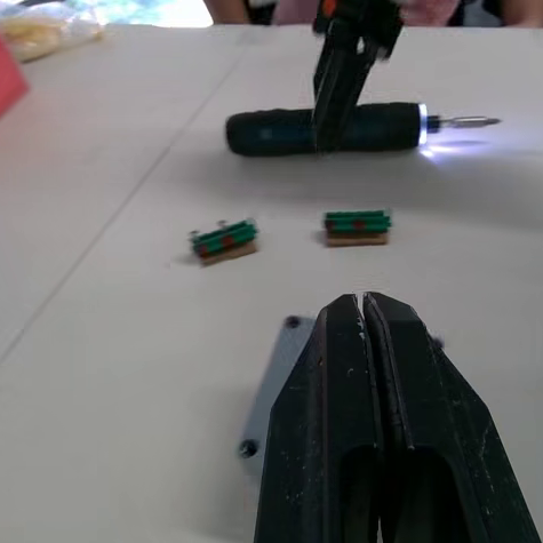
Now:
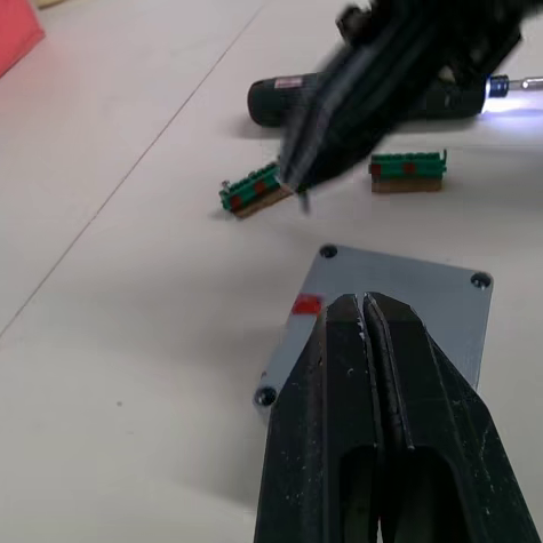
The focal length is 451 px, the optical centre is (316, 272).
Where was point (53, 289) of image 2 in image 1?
[35, 335]
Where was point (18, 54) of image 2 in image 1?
[3, 108]
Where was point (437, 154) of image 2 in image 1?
[382, 212]
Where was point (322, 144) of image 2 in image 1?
moved
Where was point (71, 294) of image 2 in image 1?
[52, 340]
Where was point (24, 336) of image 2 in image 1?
[8, 380]
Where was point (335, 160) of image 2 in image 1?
moved
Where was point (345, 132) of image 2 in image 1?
moved
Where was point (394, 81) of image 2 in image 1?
moved
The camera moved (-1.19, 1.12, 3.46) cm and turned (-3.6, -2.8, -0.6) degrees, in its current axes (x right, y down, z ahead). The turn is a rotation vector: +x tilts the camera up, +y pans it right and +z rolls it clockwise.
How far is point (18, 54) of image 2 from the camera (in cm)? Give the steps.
Same point in image 1: (3, 108)
Lens distortion: too large to triangulate
Estimated depth ≈ 46.7 cm
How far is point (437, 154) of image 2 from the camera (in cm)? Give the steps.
Same point in image 1: (382, 212)
Lens distortion: small
Corrected for the turn = (382, 212) rotated by (3.6, 2.8, 0.6) degrees = (406, 183)
Disparity in x = 406 - 437 = -31 px
Pixels from centre = 406 - 316 = 90 px
Depth = (focal length * move right - pixels from centre * move ahead) / disparity = (451 * (-1.19) - 90 * 3.46) / (-31) = (-536.69 - 311.4) / (-31) = -848.09 / (-31) = 27.4 cm
